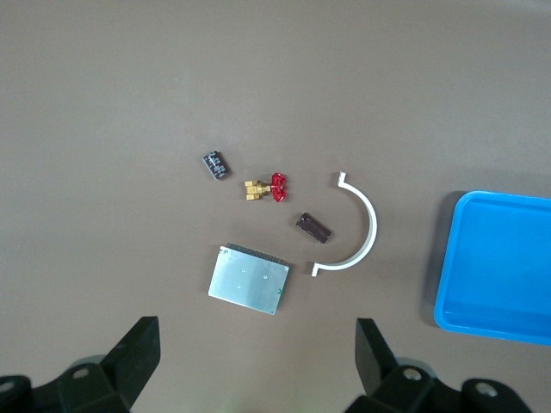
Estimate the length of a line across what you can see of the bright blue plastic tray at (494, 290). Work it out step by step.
Actual size: about 26.0 cm
Edge pixels: (491, 336), (509, 195)
Size in pixels = sqrt((509 - 491)^2 + (336 - 195)^2) = 142 px
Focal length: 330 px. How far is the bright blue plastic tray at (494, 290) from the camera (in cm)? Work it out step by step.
Depth = focal length * actual size / size in pixels = 330 * 26.0 / 142 = 60.4 cm
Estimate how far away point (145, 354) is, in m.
0.14
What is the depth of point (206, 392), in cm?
68.6
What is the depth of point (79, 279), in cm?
66.7
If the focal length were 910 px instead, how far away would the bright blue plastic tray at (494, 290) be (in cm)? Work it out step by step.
Depth = focal length * actual size / size in pixels = 910 * 26.0 / 142 = 166.6 cm
